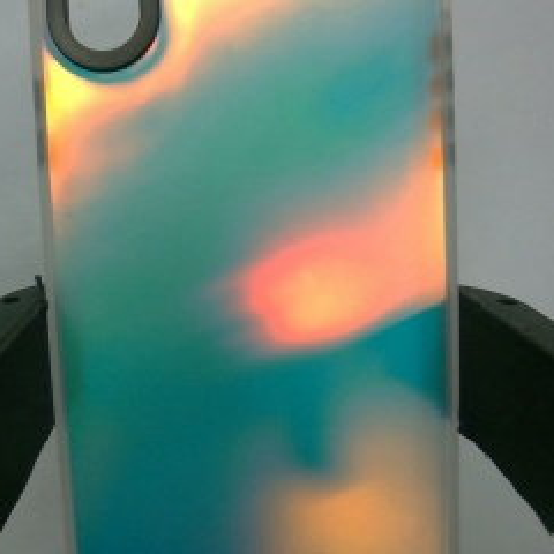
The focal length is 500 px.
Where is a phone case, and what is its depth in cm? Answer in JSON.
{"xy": [248, 222], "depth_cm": 7.5}
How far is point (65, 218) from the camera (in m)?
0.076
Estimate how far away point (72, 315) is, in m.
0.077
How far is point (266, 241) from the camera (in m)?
0.076
